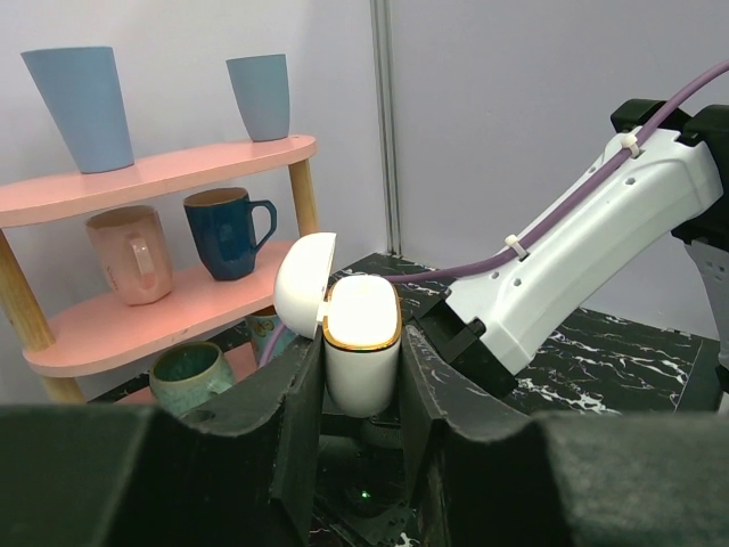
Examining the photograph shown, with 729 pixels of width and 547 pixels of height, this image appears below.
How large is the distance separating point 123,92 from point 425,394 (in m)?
0.715

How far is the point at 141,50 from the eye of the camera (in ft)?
2.086

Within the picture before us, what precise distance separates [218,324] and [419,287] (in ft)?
1.695

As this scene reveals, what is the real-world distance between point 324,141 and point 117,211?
50.1 centimetres

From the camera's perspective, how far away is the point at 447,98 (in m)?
0.918

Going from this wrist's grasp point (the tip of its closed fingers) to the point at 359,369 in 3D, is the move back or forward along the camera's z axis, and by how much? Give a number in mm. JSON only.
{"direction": "back", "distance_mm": 30}

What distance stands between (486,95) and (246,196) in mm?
543

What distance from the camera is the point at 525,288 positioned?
28.6cm

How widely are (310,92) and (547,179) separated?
1.598 feet

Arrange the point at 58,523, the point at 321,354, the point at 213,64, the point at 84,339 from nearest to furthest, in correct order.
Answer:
the point at 58,523 → the point at 321,354 → the point at 84,339 → the point at 213,64

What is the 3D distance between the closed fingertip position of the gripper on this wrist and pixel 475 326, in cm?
15.3

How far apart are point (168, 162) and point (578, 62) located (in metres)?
0.657

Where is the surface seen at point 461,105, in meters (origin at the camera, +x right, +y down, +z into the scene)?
(0.195, -0.352, 0.902)

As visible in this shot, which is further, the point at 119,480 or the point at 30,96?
the point at 30,96

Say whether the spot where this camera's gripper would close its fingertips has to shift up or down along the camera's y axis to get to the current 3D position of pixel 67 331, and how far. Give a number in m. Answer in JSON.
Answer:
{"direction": "down", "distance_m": 0.044}

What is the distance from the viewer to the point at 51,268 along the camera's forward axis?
0.619 m

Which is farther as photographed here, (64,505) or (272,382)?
(272,382)

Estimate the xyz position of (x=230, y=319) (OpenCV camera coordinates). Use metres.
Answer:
(-0.164, 0.051, 0.535)

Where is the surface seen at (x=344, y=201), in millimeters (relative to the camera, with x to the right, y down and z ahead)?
(-50, -177, 1027)

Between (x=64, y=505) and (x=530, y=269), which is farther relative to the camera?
(x=530, y=269)

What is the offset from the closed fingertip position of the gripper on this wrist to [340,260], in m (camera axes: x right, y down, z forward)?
(-0.061, -0.061, 0.921)

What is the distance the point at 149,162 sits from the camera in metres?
0.543

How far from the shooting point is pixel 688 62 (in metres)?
0.630

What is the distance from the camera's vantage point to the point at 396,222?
1.146 metres

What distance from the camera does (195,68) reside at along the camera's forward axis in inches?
27.47

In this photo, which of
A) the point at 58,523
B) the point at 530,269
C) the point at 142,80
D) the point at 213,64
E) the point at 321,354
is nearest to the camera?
the point at 58,523

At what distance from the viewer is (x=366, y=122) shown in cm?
101.3
